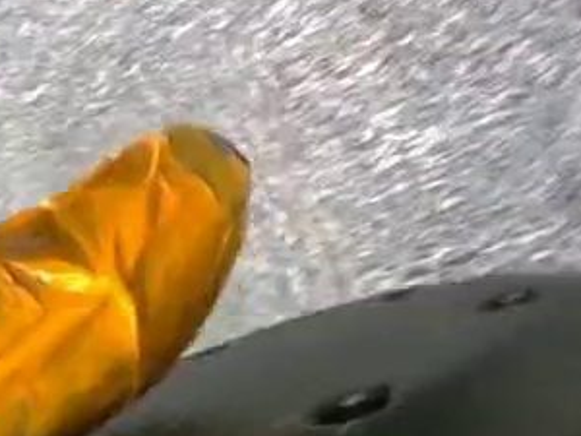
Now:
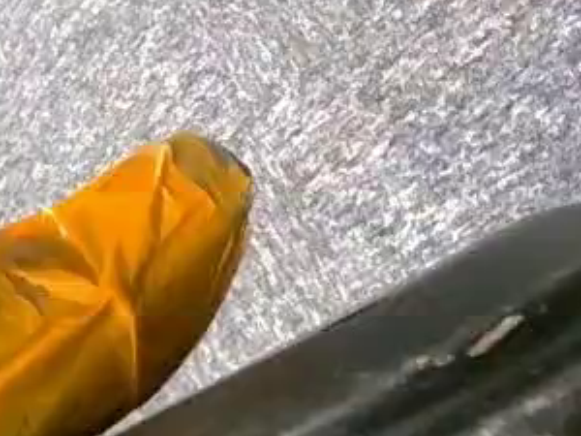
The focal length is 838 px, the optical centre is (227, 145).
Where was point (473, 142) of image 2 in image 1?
[465, 75]
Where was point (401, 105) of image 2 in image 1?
[400, 26]
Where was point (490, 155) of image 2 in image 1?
[480, 91]
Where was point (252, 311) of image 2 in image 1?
hidden
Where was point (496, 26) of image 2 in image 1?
out of view
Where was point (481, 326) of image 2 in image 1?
out of view
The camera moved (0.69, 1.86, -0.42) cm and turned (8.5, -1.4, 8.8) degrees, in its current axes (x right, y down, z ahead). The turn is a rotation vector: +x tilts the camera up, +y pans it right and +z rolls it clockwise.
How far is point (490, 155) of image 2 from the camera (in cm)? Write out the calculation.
Same point in image 1: (480, 91)
Lens distortion: small
Corrected for the turn = (480, 91) rotated by (-8.5, 1.4, -8.8) degrees = (500, 175)
Shift in y = 175 − 155 = 20 px
Pixels from centre = 175 − 145 = 30 px
Depth = (focal length × move down − pixels from centre × move ahead) / shift = (838 × 1.86 − 30 × (-0.42)) / 20 = (1558.68 − (-12.6)) / 20 = 1571.28 / 20 = 78.6 cm
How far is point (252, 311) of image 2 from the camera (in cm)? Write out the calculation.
Same point in image 1: hidden, so can't triangulate
Depth by eye ≈ 102.9 cm
